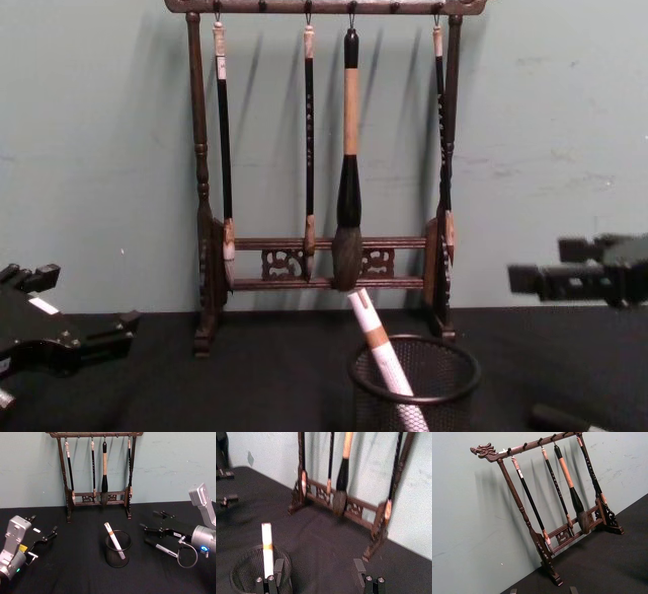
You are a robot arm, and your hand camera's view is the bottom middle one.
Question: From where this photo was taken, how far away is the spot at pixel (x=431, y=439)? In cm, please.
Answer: 29.6 cm

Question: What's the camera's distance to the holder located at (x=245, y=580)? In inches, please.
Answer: 10.4 in

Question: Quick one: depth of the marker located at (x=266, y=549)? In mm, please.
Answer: 260 mm

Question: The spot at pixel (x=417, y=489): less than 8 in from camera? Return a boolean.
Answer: false

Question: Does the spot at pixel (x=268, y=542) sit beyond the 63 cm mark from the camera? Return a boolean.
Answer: false

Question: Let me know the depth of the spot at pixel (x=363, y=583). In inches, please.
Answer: 5.6 in

